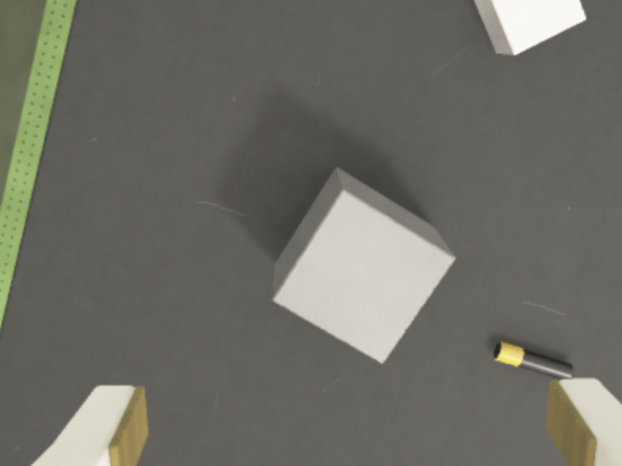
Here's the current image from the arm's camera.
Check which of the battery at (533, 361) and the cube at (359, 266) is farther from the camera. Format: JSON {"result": "battery"}
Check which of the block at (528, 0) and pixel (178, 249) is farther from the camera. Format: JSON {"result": "pixel (178, 249)"}
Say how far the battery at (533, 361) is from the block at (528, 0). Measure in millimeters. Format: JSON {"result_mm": 193}
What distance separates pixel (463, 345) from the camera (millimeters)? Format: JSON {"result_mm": 444}
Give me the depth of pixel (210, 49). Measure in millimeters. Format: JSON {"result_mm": 402}
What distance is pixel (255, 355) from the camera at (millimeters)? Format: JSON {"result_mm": 443}
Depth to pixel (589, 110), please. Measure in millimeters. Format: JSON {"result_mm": 413}
